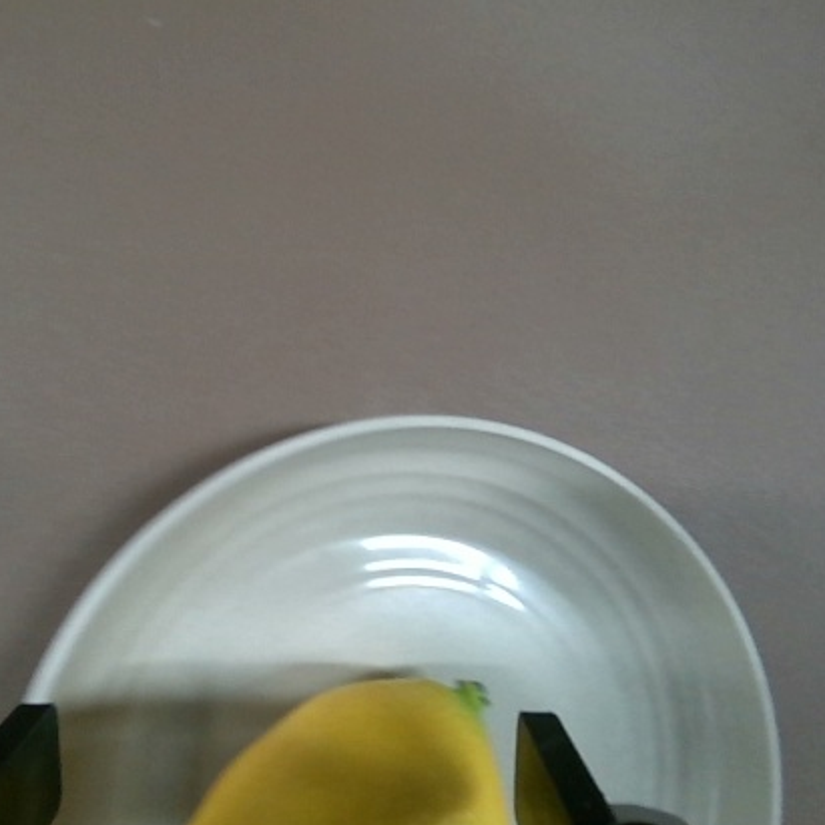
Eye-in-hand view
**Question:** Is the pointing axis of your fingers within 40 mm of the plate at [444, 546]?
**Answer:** No

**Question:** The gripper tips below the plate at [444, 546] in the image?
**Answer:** Yes

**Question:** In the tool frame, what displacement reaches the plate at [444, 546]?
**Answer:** Right: 38 mm, up: 35 mm, forward: 40 mm

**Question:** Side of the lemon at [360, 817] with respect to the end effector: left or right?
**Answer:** right

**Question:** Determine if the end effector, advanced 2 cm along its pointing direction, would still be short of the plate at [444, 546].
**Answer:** Yes

